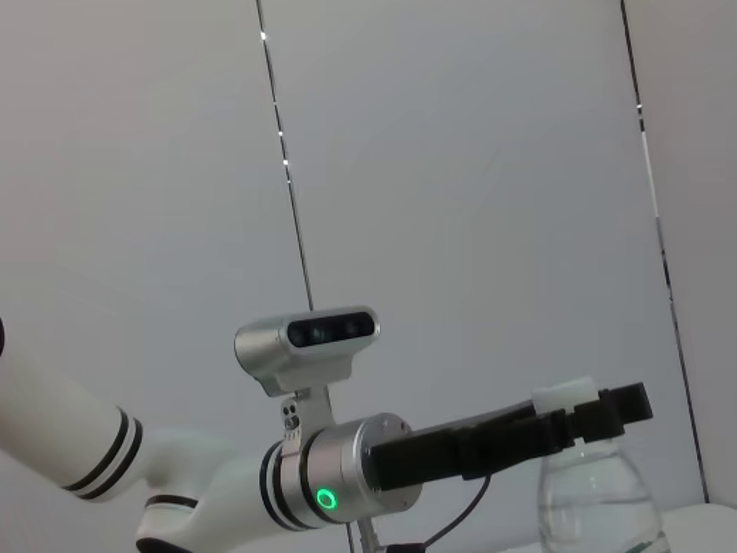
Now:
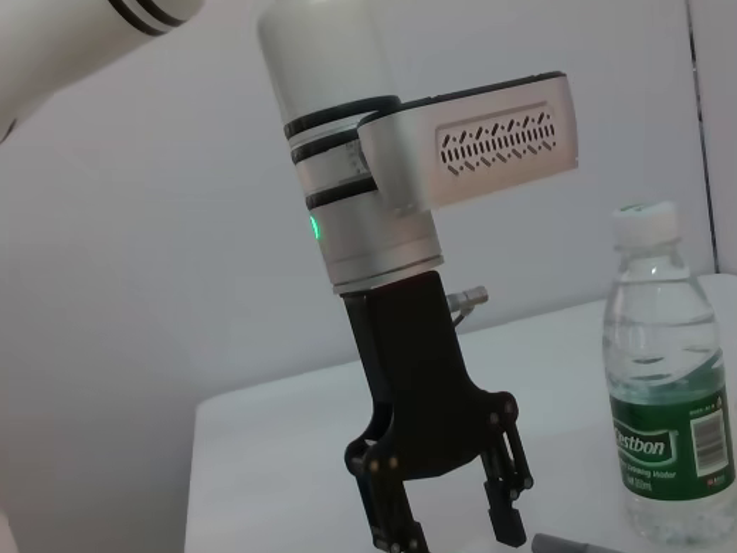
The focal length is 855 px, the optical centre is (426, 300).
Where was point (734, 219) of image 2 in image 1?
[721, 447]
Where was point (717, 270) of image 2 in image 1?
[707, 499]
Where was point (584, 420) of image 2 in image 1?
out of view
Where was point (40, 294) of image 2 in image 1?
[8, 516]
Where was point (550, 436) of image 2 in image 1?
out of view
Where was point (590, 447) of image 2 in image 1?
out of view
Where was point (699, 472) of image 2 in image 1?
out of view
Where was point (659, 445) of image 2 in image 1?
out of view
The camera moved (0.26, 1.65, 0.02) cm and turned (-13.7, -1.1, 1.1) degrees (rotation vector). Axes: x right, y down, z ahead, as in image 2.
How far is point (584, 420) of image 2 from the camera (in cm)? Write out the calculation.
Same point in image 1: out of view, so can't triangulate
Depth by eye ≈ 64.2 cm
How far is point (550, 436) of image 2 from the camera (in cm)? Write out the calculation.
Same point in image 1: out of view, so can't triangulate
Depth by eye ≈ 62.6 cm
